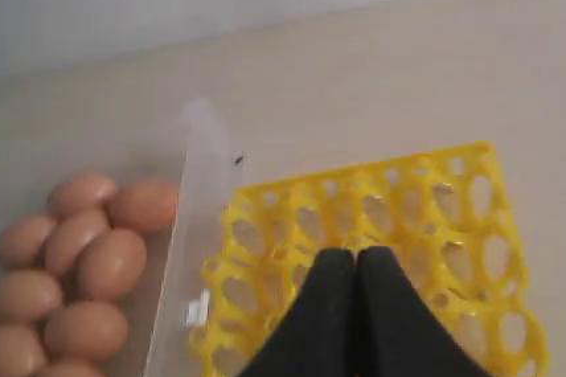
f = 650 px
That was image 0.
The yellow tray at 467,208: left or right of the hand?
right

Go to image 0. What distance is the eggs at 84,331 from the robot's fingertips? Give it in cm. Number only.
35.5

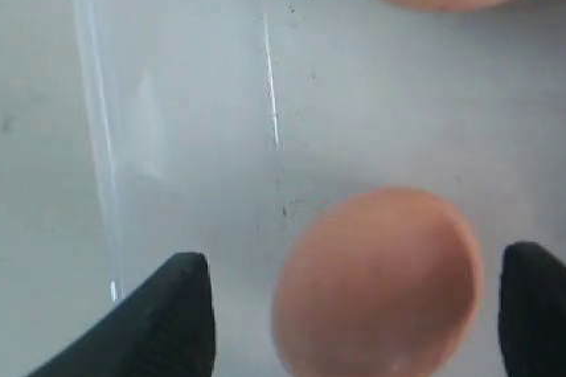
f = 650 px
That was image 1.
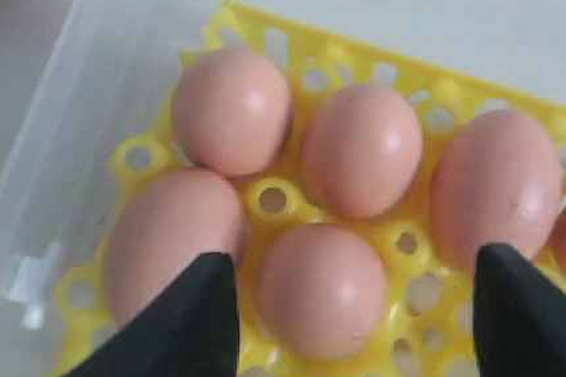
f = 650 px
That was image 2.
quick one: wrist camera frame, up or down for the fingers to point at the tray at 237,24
up

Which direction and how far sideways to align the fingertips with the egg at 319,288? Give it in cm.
0.9 left

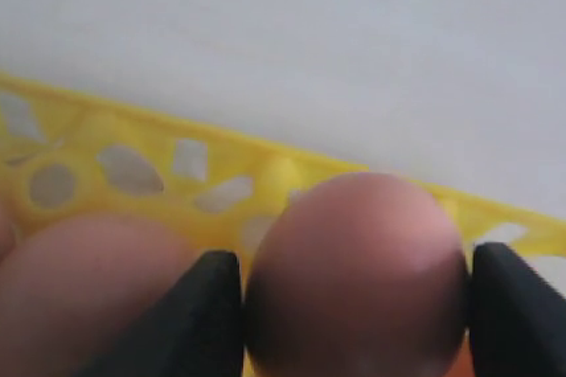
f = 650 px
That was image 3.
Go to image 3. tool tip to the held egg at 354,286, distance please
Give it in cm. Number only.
1.4

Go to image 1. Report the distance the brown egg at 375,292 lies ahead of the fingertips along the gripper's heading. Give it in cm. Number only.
1.3

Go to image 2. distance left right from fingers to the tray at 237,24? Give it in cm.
4.4 left

